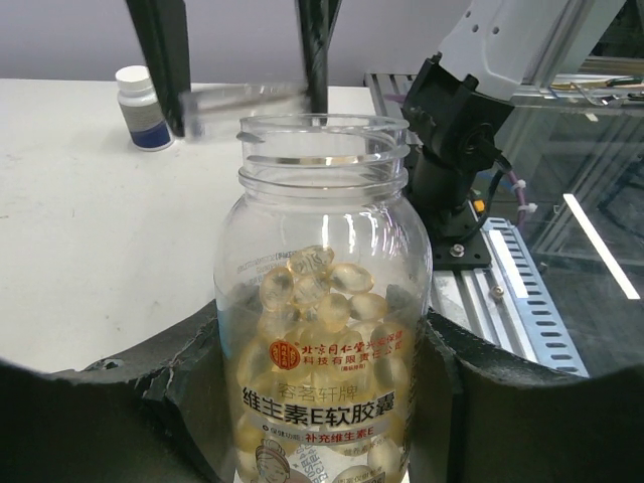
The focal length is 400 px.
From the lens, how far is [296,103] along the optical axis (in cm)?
11.2

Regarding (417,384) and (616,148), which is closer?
(417,384)

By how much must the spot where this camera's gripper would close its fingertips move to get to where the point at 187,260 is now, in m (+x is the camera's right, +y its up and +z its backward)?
(-0.128, 0.004, -0.225)

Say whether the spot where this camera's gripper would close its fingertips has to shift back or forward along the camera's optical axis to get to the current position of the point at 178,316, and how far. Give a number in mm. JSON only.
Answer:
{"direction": "forward", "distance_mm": 185}

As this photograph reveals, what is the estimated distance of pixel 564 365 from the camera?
0.324 m

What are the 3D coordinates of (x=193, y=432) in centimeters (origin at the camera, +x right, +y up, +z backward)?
(-2.6, -3.8, -7.9)

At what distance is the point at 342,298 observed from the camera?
0.236 feet

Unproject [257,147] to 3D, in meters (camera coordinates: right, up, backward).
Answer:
(-0.012, 0.017, -0.070)

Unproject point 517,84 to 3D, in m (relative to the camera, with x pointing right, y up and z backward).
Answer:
(0.161, 0.133, -0.322)

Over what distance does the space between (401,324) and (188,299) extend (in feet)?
0.980

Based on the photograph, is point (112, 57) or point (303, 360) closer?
point (303, 360)

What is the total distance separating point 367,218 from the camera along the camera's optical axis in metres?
0.074

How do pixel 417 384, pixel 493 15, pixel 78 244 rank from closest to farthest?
pixel 417 384, pixel 493 15, pixel 78 244

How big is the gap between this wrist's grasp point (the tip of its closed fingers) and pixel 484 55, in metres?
0.261

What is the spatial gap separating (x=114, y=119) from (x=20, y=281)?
0.267m

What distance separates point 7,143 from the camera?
1.572 ft

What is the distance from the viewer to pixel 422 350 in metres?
0.095

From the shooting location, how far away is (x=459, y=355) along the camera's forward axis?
8.0 cm

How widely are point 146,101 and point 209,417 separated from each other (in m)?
0.436

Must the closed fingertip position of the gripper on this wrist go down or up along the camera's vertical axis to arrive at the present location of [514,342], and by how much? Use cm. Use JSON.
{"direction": "down", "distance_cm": 6.5}

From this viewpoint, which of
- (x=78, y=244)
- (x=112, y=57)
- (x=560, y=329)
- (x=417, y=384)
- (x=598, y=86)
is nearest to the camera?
(x=417, y=384)

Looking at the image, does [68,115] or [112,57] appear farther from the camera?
[112,57]

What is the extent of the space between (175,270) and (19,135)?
318mm

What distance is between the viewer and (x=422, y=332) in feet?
0.315

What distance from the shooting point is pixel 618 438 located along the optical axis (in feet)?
0.119

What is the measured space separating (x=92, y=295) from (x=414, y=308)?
34.3 cm

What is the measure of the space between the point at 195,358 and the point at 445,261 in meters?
0.335
